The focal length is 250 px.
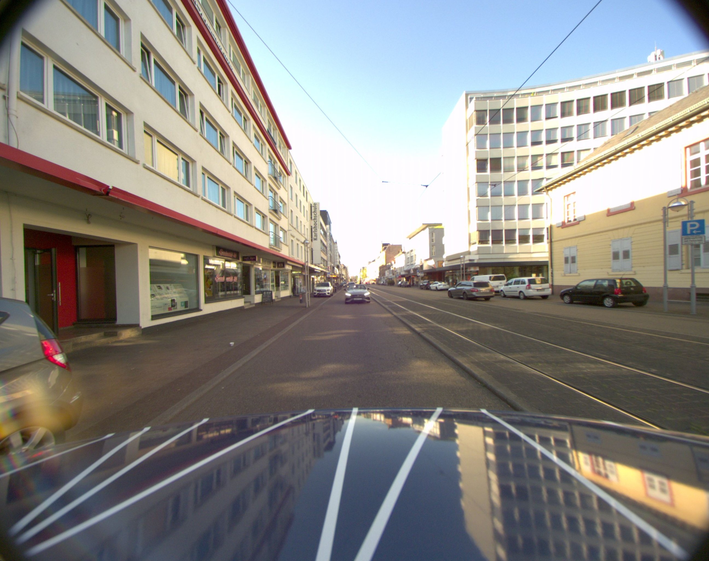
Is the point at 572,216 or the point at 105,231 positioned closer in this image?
the point at 105,231

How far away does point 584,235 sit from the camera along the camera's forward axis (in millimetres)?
17661

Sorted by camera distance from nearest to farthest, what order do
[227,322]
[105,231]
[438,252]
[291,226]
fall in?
1. [105,231]
2. [227,322]
3. [291,226]
4. [438,252]

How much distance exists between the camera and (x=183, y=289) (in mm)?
10617

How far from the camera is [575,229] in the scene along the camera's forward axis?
18419mm

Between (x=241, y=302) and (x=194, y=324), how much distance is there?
176 inches

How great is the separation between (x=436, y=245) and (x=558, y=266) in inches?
1346

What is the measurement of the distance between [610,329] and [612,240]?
12.9 metres

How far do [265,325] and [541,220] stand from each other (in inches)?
1470

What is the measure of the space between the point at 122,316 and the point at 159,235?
2.79m

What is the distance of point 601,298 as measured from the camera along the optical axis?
1248 centimetres

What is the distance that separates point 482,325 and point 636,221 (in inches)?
560

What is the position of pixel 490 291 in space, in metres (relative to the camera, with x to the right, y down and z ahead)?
(9.03, 0.53, 16.75)

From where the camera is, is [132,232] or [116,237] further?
[132,232]

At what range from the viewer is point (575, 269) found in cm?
1848

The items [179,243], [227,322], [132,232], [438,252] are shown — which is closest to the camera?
[132,232]

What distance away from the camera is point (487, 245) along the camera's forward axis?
33266mm

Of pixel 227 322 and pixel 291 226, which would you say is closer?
pixel 227 322

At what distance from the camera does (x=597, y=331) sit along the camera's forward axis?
720cm

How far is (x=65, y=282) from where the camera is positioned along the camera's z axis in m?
7.38

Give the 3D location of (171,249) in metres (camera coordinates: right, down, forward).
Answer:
(-6.69, -1.21, 9.04)

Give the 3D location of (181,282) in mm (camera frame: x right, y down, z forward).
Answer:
(-7420, -50, 10579)

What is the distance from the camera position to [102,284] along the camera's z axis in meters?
8.47
